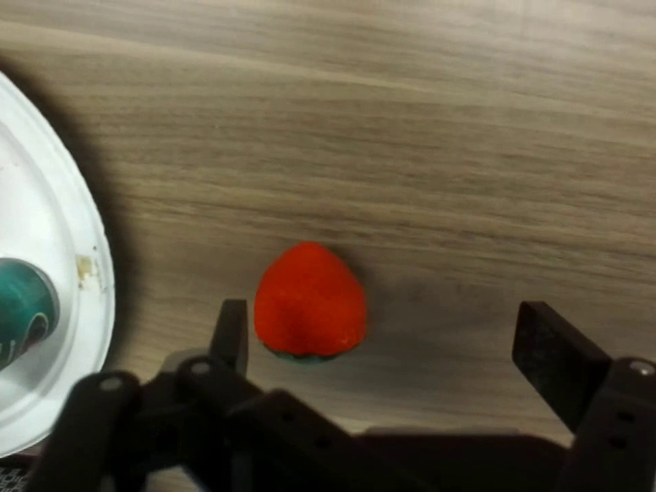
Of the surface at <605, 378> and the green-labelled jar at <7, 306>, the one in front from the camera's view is the surface at <605, 378>.
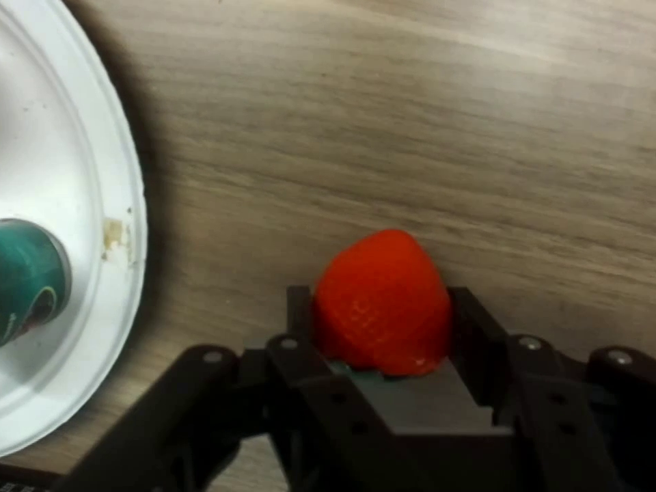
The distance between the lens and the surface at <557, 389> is 10.3 centimeters.
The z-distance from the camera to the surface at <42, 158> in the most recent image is 18.4 centimeters.
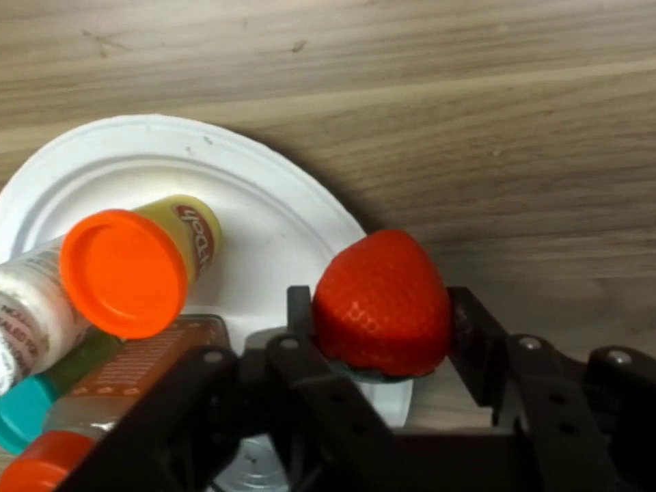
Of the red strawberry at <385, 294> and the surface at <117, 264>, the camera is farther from the surface at <117, 264>.
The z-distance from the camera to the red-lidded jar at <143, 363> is 20.1 centimeters.
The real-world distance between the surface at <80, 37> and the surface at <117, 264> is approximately 10.8 centimeters.
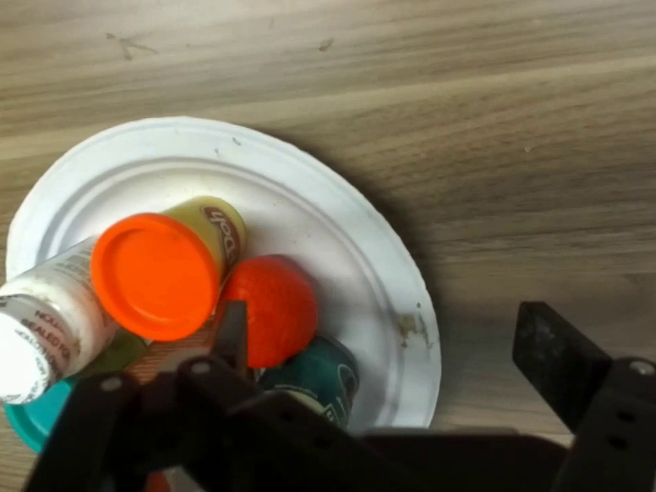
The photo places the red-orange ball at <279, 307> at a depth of 19.7 centimeters.
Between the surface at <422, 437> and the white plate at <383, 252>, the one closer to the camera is the surface at <422, 437>.
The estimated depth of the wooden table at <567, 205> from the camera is 20.1 centimeters.
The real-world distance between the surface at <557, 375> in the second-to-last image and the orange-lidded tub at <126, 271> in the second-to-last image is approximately 14.7 centimeters.
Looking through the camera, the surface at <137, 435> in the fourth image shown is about 10.4 centimeters away.
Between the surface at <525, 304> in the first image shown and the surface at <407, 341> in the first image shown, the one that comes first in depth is the surface at <525, 304> in the first image shown.
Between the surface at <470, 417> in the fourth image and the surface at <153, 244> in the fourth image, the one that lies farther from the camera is the surface at <470, 417> in the fourth image.
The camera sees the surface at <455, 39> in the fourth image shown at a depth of 19.0 centimeters.
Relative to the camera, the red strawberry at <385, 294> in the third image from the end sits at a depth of 14.8 centimeters.
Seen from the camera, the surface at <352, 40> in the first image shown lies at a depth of 19.8 centimeters.
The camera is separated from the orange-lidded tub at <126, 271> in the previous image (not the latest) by 18.5 centimeters.
